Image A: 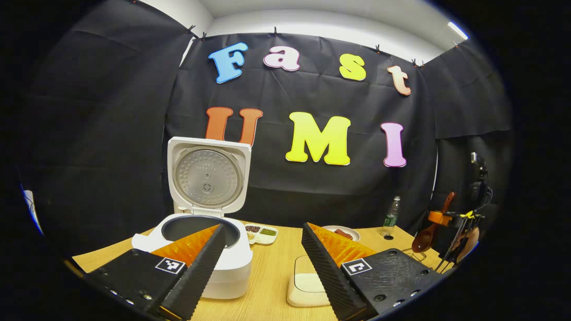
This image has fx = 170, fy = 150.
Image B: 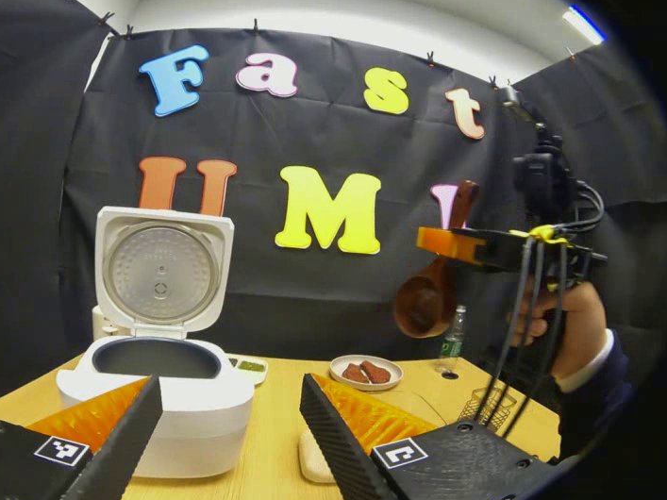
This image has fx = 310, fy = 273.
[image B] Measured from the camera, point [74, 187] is 668 mm away.
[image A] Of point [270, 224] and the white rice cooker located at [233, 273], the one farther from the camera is point [270, 224].
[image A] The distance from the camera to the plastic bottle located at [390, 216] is 612 mm.
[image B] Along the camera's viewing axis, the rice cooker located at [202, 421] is 220 mm out.
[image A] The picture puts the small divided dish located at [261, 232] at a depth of 627 mm.
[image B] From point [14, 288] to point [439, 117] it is 1626 mm.
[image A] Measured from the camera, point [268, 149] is 847 mm away.
